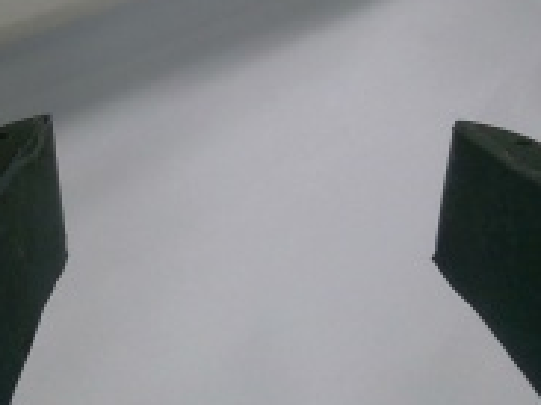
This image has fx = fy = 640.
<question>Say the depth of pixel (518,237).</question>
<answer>9.4 centimeters</answer>
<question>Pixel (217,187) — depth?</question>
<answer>25.5 centimeters</answer>
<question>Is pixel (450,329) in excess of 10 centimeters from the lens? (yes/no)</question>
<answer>yes</answer>
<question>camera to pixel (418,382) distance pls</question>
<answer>24.5 centimeters</answer>
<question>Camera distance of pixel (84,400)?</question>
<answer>20.2 centimeters</answer>
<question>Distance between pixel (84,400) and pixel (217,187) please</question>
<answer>9.5 centimeters</answer>
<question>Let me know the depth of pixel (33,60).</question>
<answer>25.3 centimeters</answer>
